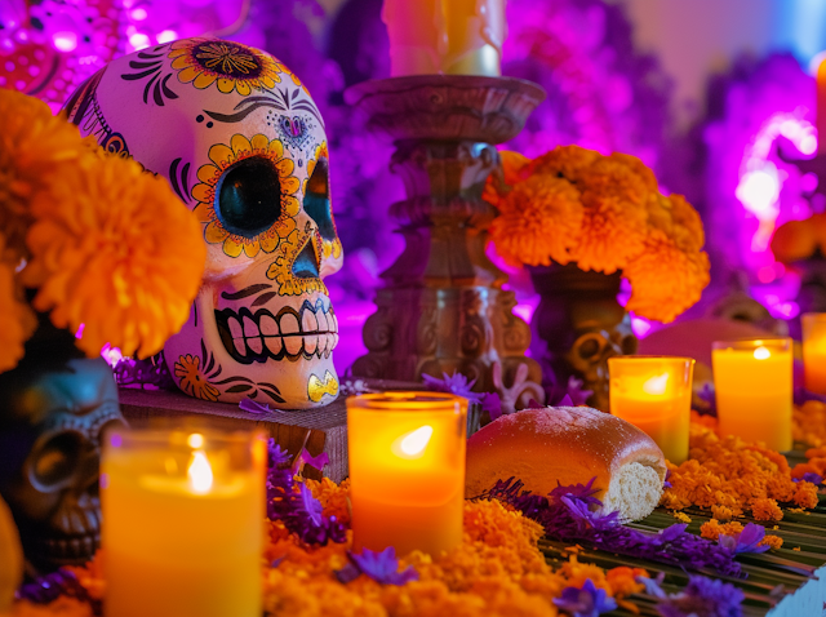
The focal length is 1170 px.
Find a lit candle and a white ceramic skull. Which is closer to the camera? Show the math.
Lit candle: at (407, 470), depth ≈ 46.7 cm
White ceramic skull: at (239, 209), depth ≈ 60.7 cm
Comparison: 46.7 < 60.7
Closer to the camera: lit candle
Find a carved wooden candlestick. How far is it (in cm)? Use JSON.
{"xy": [447, 232], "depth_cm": 74.8}
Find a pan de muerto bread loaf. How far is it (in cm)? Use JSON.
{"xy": [569, 456], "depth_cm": 54.9}
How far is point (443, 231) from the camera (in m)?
0.747
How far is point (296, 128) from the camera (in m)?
0.610
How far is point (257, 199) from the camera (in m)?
0.611
